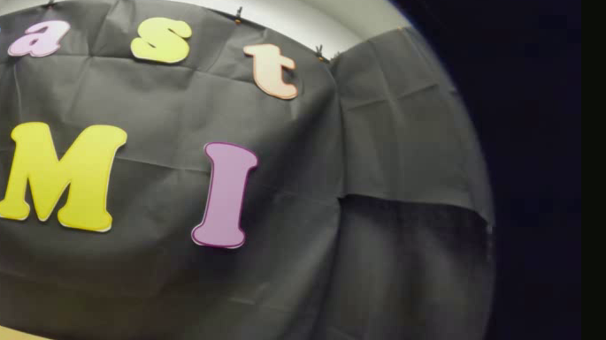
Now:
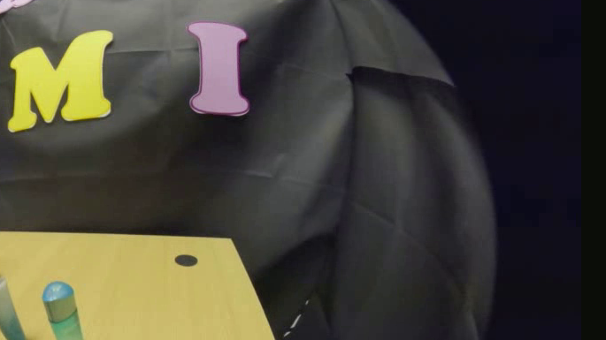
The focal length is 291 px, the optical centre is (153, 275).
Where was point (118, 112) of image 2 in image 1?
[118, 230]
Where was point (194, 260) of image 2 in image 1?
out of view
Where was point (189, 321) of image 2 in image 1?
out of view
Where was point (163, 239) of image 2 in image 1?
out of view
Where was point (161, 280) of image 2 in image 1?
out of view
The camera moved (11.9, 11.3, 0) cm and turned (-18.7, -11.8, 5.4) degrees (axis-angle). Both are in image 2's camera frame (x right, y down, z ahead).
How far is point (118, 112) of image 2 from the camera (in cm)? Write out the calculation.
Same point in image 1: (118, 230)
Lens distortion: too large to triangulate
Estimated depth: about 64.4 cm
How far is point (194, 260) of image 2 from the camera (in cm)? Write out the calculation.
Same point in image 1: out of view, so can't triangulate
Estimated depth: about 69.6 cm
